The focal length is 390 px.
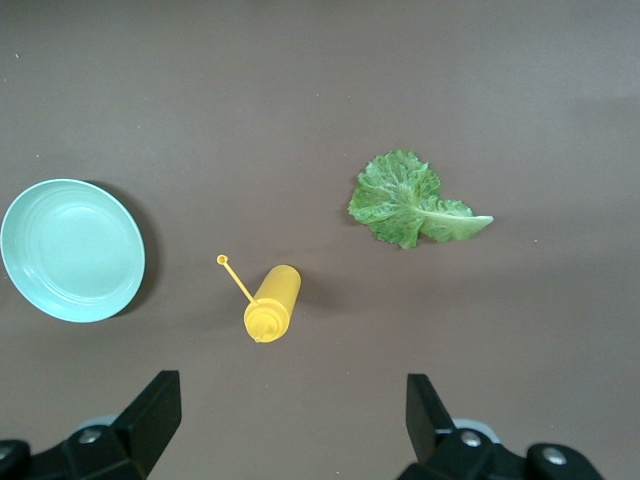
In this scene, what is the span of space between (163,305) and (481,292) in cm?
44.9

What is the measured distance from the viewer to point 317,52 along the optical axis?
18.86 inches

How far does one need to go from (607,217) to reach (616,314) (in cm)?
13.8

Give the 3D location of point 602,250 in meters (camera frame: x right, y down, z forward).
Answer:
(0.374, 0.012, 0.512)

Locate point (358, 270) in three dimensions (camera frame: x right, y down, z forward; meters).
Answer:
(0.049, 0.039, 0.531)

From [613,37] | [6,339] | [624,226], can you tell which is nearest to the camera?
[613,37]

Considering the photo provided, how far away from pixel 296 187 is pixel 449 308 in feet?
0.880

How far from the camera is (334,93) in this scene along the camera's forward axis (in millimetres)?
488

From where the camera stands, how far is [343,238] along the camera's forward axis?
524 millimetres

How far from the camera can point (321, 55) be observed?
0.479 metres

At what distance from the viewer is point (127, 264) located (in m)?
0.534

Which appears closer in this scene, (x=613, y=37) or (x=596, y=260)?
(x=613, y=37)

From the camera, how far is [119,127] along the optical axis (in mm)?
507

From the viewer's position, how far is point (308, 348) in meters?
0.558

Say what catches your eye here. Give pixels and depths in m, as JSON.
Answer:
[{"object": "green lettuce leaf", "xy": [410, 200], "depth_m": 0.489}, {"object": "mint-green plate", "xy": [73, 251], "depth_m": 0.538}, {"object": "yellow squeeze bottle", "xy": [272, 303], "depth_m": 0.398}]

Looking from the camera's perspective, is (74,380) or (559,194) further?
(74,380)

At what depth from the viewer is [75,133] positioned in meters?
0.512

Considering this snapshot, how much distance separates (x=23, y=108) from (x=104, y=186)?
0.468 ft
